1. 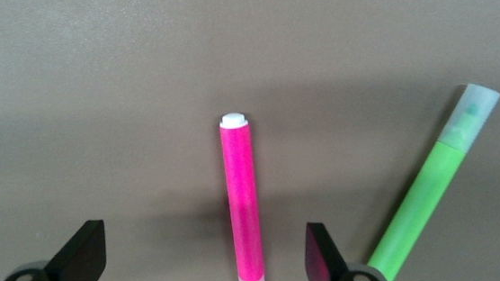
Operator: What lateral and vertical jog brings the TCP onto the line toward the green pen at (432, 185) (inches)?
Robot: Move the gripper 4.7 inches right and 0.5 inches up.
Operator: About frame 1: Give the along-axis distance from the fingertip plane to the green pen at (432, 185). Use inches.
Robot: About 0.9 inches, forward only.
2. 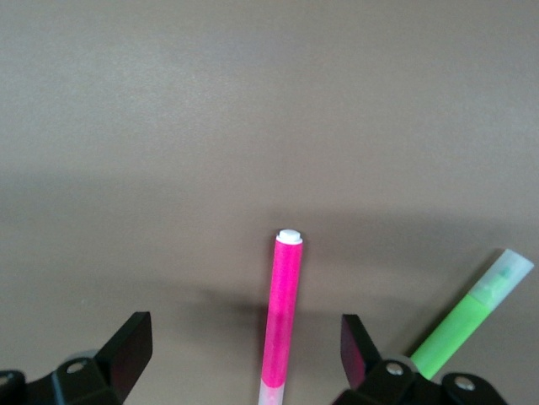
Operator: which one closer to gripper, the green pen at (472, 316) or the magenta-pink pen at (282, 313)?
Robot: The magenta-pink pen.
